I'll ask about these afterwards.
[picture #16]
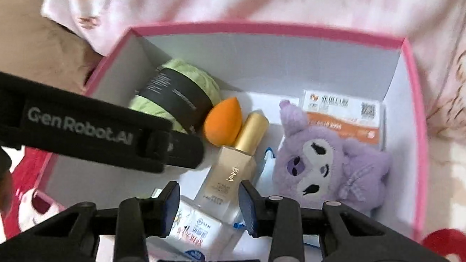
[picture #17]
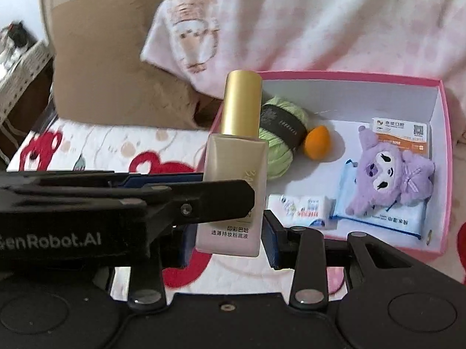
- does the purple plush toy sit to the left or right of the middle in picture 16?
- right
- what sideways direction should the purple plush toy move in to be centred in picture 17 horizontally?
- left
